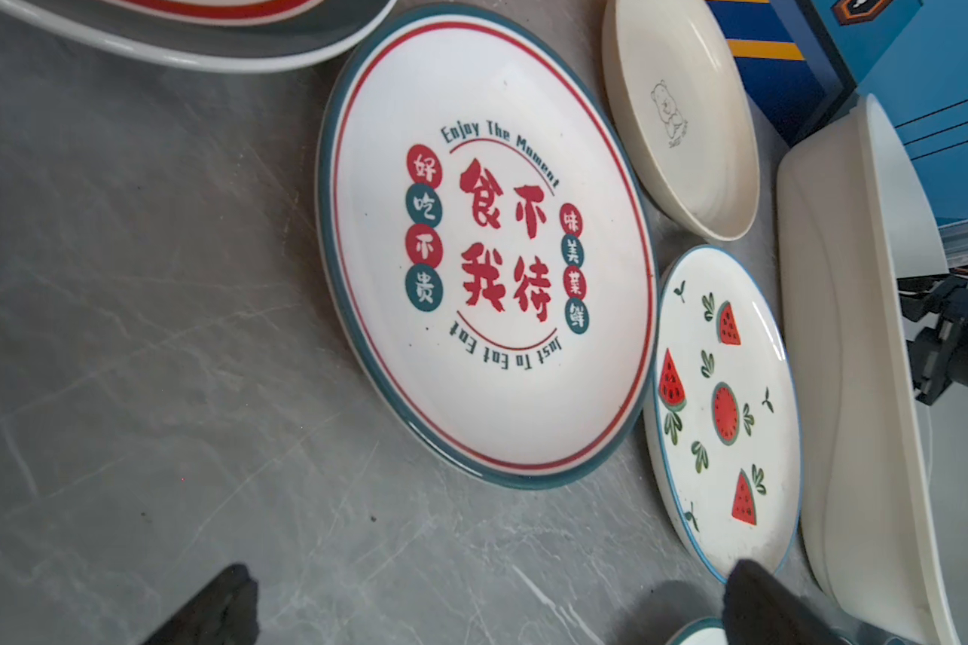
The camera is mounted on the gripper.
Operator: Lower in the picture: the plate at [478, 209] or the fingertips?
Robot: The fingertips.
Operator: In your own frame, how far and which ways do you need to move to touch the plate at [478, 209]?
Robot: Left by 0 cm, up by 2 cm, forward by 17 cm.
